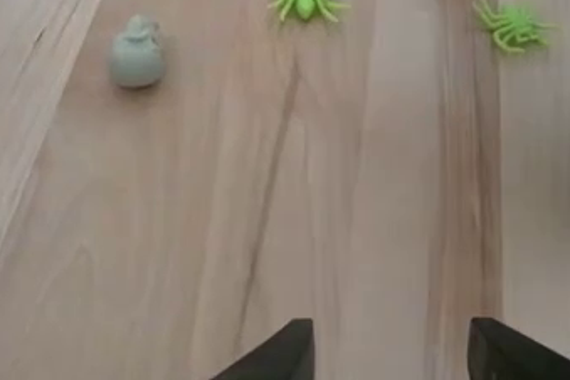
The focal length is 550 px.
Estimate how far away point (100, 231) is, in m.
0.155
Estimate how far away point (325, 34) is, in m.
0.193
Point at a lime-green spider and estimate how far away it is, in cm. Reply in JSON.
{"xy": [511, 24], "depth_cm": 20.3}
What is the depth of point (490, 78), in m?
0.196
